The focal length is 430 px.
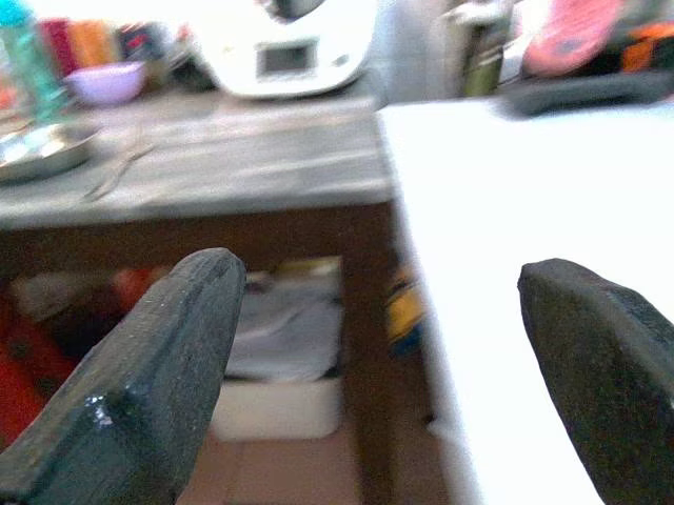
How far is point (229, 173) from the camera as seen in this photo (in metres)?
0.476

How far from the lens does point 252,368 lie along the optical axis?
877 mm

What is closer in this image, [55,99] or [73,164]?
[73,164]

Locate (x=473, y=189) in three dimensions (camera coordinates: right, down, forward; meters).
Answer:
(0.120, -0.051, 0.367)

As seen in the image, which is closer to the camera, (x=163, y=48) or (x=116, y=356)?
(x=116, y=356)

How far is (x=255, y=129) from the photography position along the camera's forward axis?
0.614m

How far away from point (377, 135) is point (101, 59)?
74.6 centimetres

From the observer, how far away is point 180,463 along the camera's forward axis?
0.068 meters

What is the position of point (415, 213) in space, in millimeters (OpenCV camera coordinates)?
(65, -28, 344)

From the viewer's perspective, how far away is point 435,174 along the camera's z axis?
40.7 cm

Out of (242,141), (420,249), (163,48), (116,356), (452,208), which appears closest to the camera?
(116,356)

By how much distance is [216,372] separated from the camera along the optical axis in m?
0.082

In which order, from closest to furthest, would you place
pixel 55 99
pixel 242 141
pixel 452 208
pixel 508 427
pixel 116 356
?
pixel 116 356 < pixel 508 427 < pixel 452 208 < pixel 242 141 < pixel 55 99

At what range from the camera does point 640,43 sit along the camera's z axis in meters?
0.577

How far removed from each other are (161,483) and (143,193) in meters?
0.442

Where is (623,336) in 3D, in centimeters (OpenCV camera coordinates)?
(4.5, 1.4, 6.6)

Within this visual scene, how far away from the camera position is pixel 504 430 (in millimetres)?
169

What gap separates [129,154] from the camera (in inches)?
22.56

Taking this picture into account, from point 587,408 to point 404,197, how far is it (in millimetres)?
309

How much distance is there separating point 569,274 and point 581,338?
16 mm

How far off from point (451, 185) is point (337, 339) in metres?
0.563

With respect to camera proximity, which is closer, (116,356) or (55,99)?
(116,356)

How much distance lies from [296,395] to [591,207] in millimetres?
752
